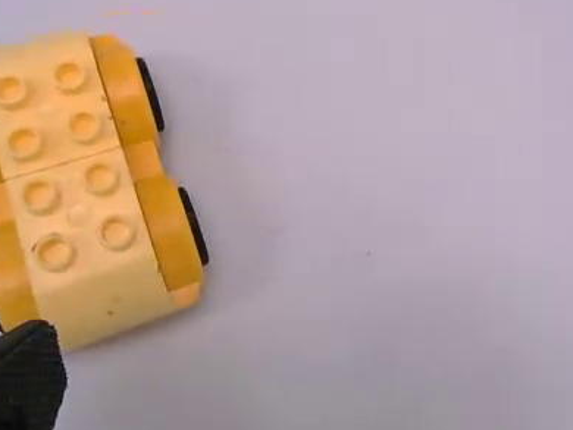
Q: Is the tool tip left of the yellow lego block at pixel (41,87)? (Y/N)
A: N
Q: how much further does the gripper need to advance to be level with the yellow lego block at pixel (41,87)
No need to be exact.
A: 8 cm
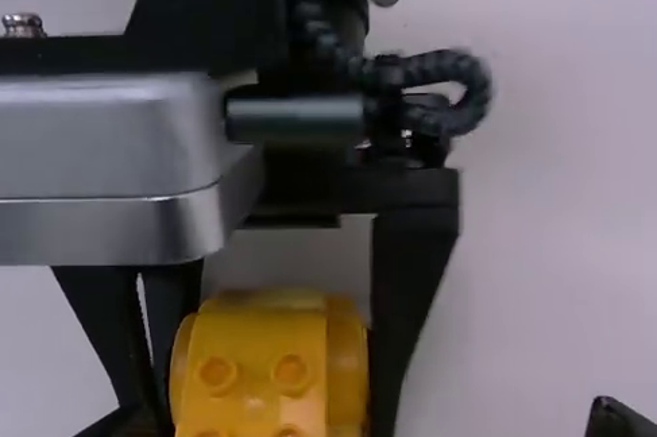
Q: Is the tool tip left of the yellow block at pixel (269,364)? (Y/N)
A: N
